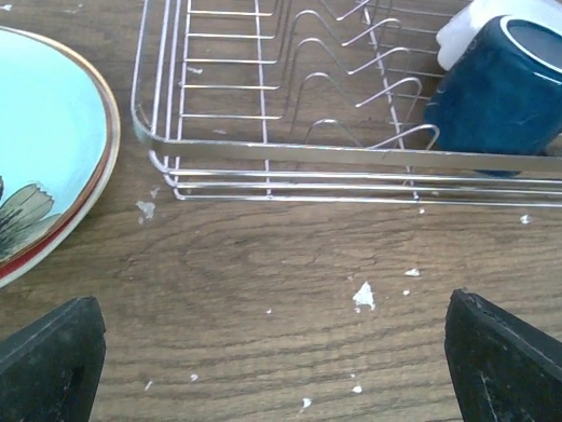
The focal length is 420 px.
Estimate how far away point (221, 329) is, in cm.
26.4
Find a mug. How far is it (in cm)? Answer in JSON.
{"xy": [520, 82], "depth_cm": 26.3}
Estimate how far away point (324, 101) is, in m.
0.380
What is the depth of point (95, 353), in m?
0.091
